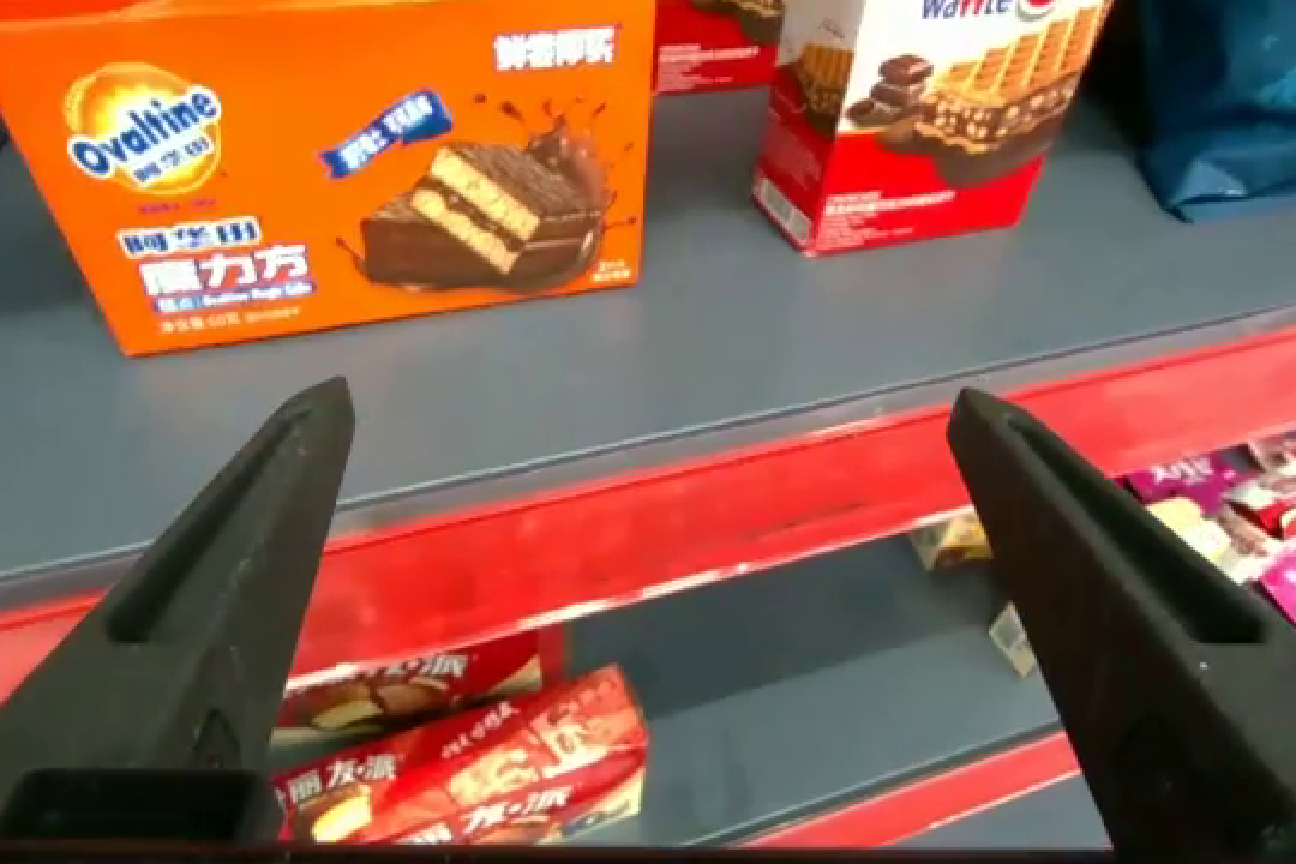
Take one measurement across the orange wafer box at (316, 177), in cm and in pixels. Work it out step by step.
Real size ≈ 18.5 cm
Edges: (34, 177), (644, 177)
Apparent size = 644 − 34 = 610 px
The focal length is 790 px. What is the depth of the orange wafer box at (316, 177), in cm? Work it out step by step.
Distance from the camera = focal length × real size / apparent size = 790 × 18.5 / 610 = 24.0 cm
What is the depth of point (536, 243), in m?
0.277
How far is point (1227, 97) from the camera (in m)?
0.342
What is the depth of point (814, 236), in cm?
31.1
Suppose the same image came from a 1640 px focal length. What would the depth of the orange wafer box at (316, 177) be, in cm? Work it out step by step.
Distance from the camera = focal length × real size / apparent size = 1640 × 18.5 / 610 = 49.7 cm
